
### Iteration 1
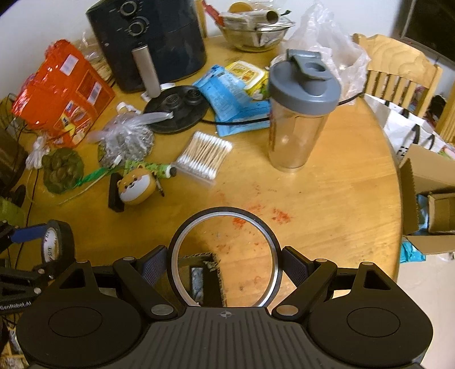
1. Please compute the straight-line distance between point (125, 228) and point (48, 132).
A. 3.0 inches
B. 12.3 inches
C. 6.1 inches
B
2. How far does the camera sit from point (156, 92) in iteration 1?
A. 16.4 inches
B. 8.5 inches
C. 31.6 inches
A

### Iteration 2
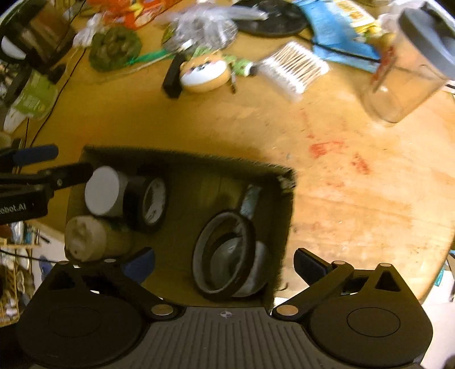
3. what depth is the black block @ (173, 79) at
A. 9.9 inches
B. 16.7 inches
A
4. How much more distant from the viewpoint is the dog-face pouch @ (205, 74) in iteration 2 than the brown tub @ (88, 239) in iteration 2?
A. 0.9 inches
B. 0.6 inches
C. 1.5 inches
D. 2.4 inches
D
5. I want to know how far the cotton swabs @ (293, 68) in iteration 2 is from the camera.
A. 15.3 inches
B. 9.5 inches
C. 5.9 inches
B
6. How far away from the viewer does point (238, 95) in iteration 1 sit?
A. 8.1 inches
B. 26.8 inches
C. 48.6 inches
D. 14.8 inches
D
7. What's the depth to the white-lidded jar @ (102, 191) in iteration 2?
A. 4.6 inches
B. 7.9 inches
B
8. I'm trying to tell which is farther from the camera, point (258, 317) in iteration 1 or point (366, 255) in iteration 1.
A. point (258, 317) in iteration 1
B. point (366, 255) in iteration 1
B
